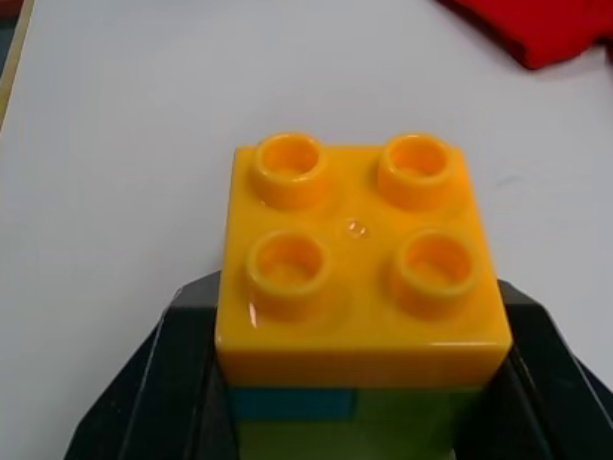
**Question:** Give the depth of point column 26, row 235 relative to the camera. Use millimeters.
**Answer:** 123 millimeters.

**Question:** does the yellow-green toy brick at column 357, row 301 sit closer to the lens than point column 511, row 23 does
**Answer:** Yes.

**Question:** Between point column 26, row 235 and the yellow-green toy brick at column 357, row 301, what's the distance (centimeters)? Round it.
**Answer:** I get 9 centimeters.

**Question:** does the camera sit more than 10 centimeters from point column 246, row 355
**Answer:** No.

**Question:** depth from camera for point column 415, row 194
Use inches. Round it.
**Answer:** Somewhere near 3 inches.

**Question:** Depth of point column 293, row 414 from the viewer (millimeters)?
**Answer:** That's 75 millimeters.

